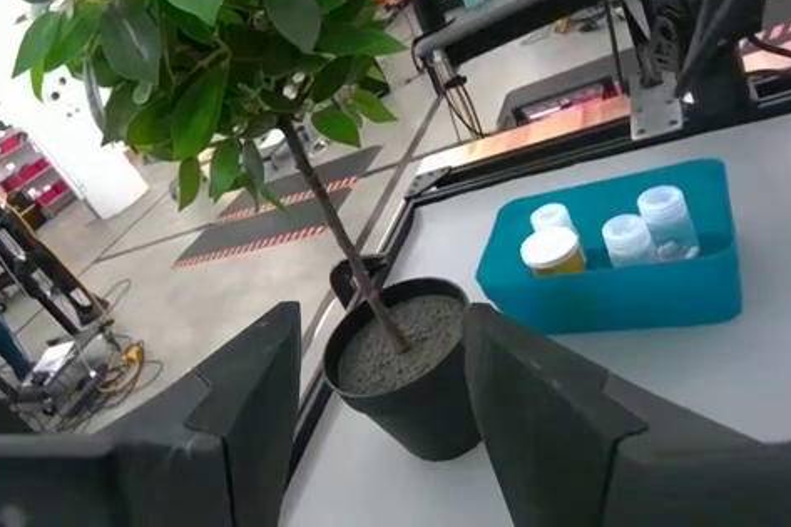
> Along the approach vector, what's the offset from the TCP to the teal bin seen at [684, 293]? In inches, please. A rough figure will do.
9 inches
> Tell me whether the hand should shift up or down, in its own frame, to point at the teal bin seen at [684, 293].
down
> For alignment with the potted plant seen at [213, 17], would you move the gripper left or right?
left
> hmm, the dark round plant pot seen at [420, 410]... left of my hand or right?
right
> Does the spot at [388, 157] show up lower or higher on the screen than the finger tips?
higher
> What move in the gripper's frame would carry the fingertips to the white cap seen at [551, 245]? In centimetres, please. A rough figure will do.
right by 16 centimetres, then down by 10 centimetres, then forward by 31 centimetres
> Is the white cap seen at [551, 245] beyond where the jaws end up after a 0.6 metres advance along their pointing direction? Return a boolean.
false
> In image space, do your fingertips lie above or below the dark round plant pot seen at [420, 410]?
above
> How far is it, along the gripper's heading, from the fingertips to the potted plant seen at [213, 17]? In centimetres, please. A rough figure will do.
11 centimetres
